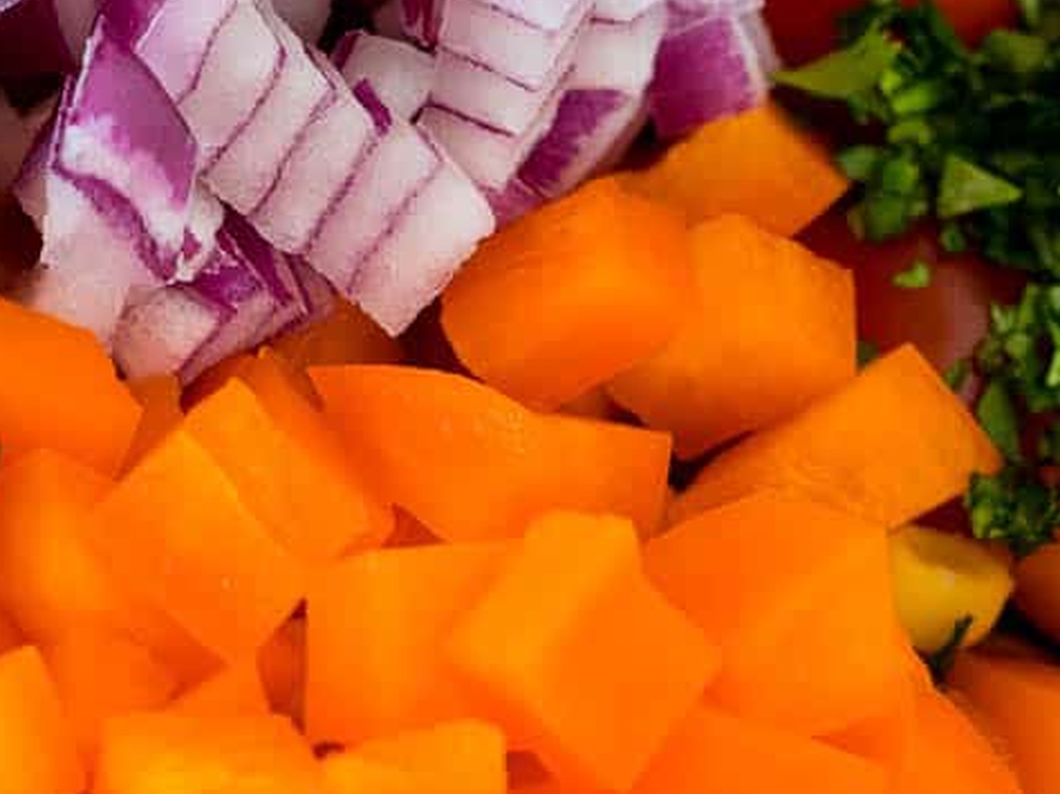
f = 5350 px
Whats the length of the diced orange bell pepper at (487, 451)
~2.0 centimeters
For this image, determine the depth of the diced orange bell pepper at (487, 451).
~29.2 centimeters
